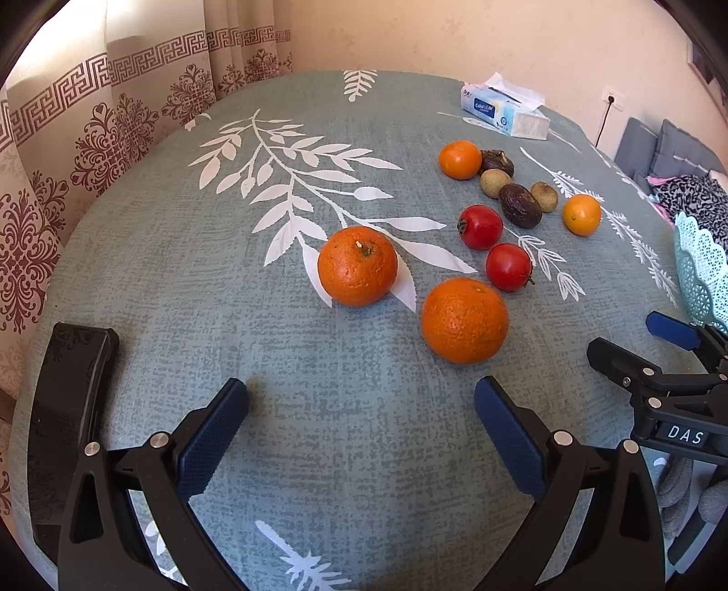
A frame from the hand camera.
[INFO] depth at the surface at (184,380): 10.9 cm
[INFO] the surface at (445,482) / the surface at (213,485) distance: 9.3 cm
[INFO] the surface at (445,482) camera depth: 9.0 cm
